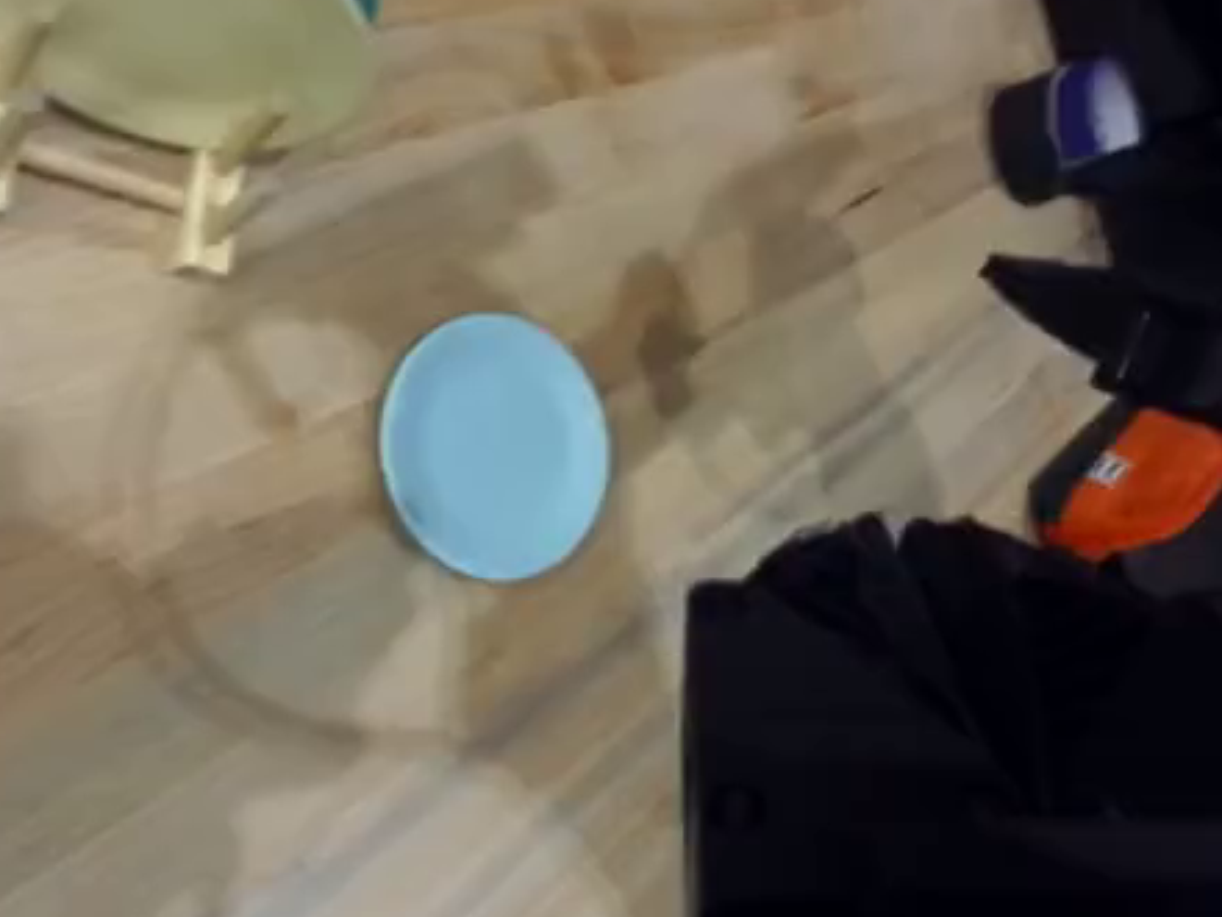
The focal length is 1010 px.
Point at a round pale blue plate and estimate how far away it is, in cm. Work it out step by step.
Location: (495, 440)
Opposite edges: (494, 315), (494, 579)
Size in pixels = 579 - 315 = 264 px
True size ~ 11.3 cm
Distance = focal length * true size / size in pixels = 1010 * 11.3 / 264 = 43.2 cm
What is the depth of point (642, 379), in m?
0.505
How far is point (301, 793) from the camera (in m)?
0.370
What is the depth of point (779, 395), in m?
0.574
